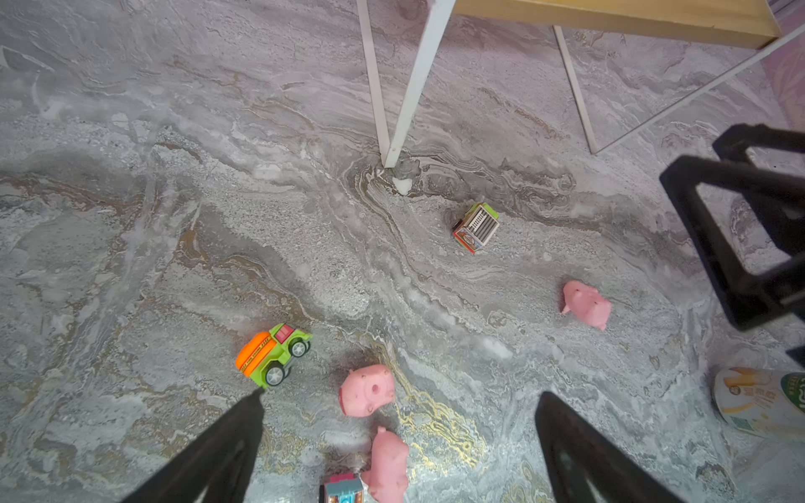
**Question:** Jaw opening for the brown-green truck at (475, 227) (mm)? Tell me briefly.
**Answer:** The brown-green truck at (475, 227) is approximately 43 mm in width.

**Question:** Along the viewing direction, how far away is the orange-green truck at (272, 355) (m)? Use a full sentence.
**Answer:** The orange-green truck at (272, 355) has a depth from the camera of 0.207 m.

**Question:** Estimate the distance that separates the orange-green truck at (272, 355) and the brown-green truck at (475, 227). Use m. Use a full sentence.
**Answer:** The straight-line distance between the orange-green truck at (272, 355) and the brown-green truck at (475, 227) is 0.194 m.

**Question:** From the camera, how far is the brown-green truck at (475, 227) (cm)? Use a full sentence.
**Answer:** The brown-green truck at (475, 227) appears at a camera distance of 26.1 cm.

